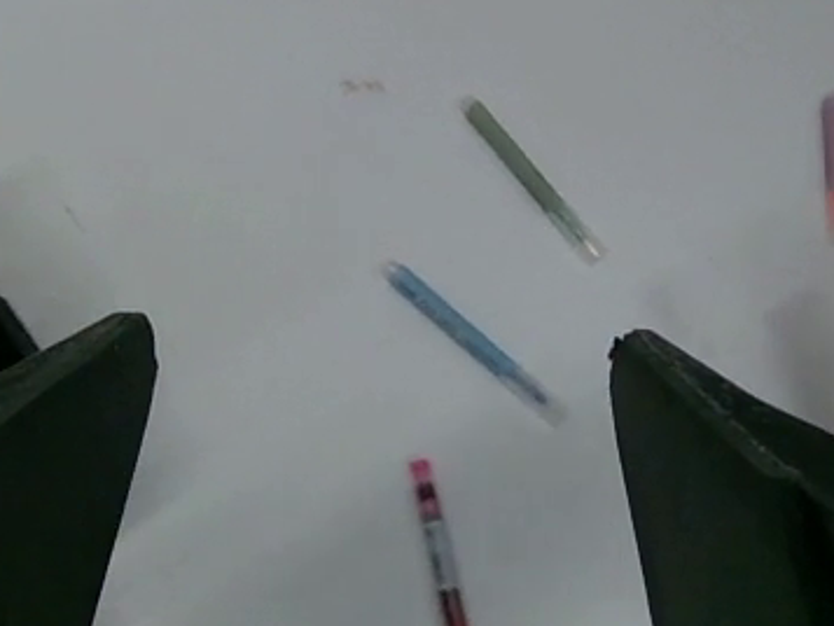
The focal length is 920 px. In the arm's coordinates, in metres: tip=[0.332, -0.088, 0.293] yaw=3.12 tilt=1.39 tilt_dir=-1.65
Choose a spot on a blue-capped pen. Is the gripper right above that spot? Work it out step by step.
Blue-capped pen: pixel (463, 332)
Where the gripper would land: (203, 580)
Error right in the image ≈ 0.116 m
Error up in the image ≈ 0.125 m
Image right, in the arm's axes = (cos(yaw), sin(yaw)) = (cos(3.12), sin(3.12)) = (-1.000, 0.022)
Image up, in the arm's axes = (-sin(yaw), cos(yaw)) = (-0.022, -1.000)
Move = error right * image right + error up * image up = 0.116 * (-1.000, 0.022) + 0.125 * (-0.022, -1.000) = (-0.119, -0.122) m
New position = tip + move = (0.332, -0.088) + (-0.119, -0.122) = (0.213, -0.210) m
Distance to move = sqrt((-0.119)^2 + (-0.122)^2) = 0.170 m
Lined up (within 0.02 m)? 0.170 >= 0.02, so no
